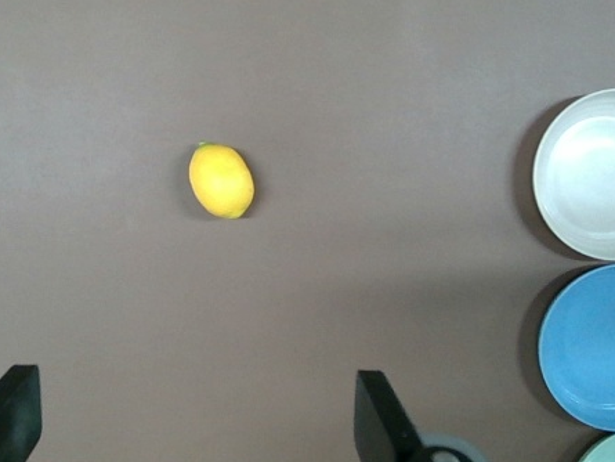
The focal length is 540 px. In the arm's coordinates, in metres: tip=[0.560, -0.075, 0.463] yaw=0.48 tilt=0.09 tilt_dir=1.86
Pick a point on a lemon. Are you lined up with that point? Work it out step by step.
Lemon: pixel (220, 177)
Going straight down, the gripper lands at: (218, 246)
Gap right in the picture ≈ 0.005 m
Gap up in the picture ≈ 0.079 m
Picture right, in the arm's axes = (cos(yaw), sin(yaw)) = (cos(0.48), sin(0.48)) = (0.887, 0.462)
Picture up, in the arm's axes = (-sin(yaw), cos(yaw)) = (-0.462, 0.887)
Move = gap right × picture right + gap up × picture up = 0.005 × (0.887, 0.462) + 0.079 × (-0.462, 0.887) = (-0.032, 0.072) m
Goal = tip + move = (0.560, -0.075) + (-0.032, 0.072) = (0.528, -0.003) m
Length of the move = √((-0.032)² + 0.072²) = 0.079 m
Lined up (within 0.02 m)? 0.079 ≥ 0.02, so no
